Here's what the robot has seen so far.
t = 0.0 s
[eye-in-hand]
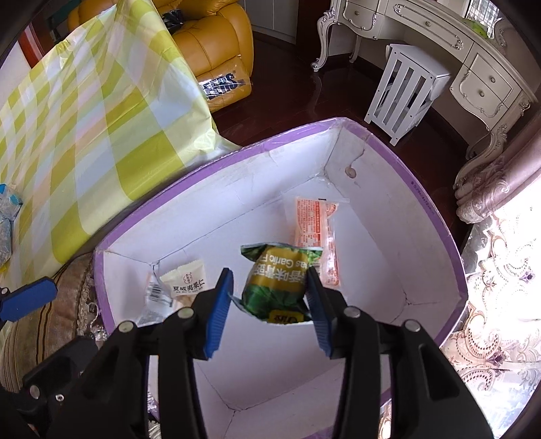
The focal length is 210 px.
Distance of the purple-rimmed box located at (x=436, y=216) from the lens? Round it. About 16 cm.
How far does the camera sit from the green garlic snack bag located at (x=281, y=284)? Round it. 10 cm.
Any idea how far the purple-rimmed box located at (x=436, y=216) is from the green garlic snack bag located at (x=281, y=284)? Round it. My estimate is 17 cm.
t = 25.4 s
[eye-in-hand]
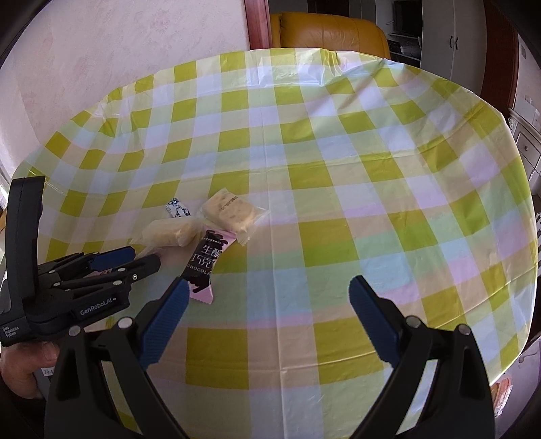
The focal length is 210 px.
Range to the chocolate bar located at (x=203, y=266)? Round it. That's 18 cm.
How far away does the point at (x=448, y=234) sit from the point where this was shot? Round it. 19 cm, roughly.
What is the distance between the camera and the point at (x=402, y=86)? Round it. 30 cm from the camera.
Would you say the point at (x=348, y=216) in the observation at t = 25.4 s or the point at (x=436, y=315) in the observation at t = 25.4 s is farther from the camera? The point at (x=348, y=216) in the observation at t = 25.4 s, by depth.
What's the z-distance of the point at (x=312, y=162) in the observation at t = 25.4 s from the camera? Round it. It's 30 cm away.
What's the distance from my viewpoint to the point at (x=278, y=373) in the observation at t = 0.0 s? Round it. 21 cm or so.
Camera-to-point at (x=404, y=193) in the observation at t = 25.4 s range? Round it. Its depth is about 24 cm.
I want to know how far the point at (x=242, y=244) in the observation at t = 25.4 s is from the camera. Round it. It's roughly 21 cm from the lens.
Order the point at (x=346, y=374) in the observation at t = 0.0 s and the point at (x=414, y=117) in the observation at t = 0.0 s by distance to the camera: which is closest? Should be the point at (x=346, y=374) in the observation at t = 0.0 s.
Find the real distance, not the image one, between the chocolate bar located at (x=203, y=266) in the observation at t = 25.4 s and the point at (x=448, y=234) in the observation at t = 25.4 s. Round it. It comes to 29 cm.
